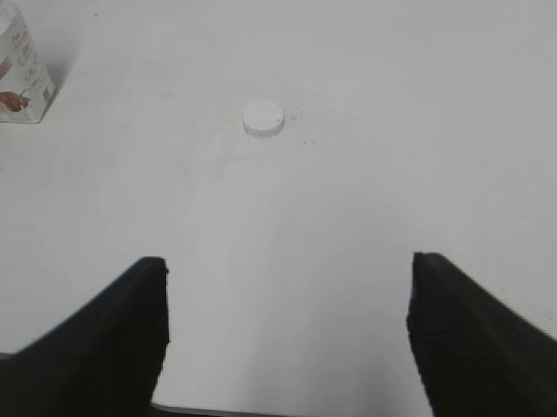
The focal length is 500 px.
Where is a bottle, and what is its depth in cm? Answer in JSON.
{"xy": [10, 83], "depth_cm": 42.4}
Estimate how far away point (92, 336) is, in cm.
8.3
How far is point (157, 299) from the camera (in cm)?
11.1
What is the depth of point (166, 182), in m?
0.422
